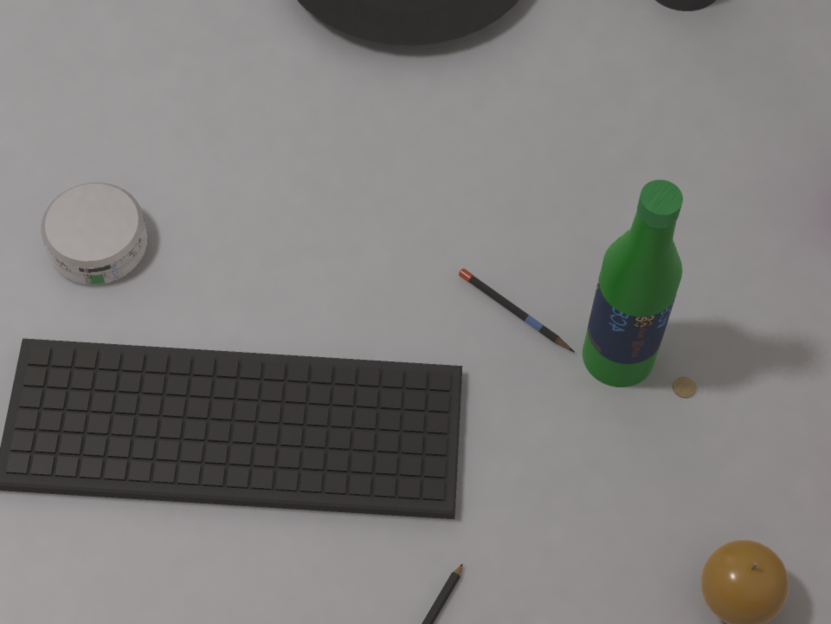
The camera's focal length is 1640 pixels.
[request] Tell me the distance between the camera and the bottle located at (635, 291). Answer in a sentence.
[reply] From the lens, the bottle located at (635, 291) is about 1.21 m away.
[request] what is distance of the spot at (96, 354) to the camera
Answer in a sentence.
[reply] The camera is separated from the spot at (96, 354) by 1.32 m.
[request] Using depth, how far is the pencil located at (513, 308) from the bottle located at (635, 291)? Answer in a sentence.
[reply] The Euclidean distance from the pencil located at (513, 308) to the bottle located at (635, 291) measures 0.17 m.
[request] Judging from the image, how far is the keyboard located at (233, 428) from the spot at (251, 130)? Answer in a sentence.
[reply] From the keyboard located at (233, 428) to the spot at (251, 130) it is 0.30 m.
[request] How distant is the spot at (634, 240) from the coin located at (684, 387)? Answer in a sentence.
[reply] A string stretched from the coin located at (684, 387) to the spot at (634, 240) would measure 0.20 m.
[request] Judging from the image, how far is the spot at (355, 500) from the spot at (312, 511)? Answer in a sentence.
[reply] The straight-line distance between the spot at (355, 500) and the spot at (312, 511) is 0.04 m.
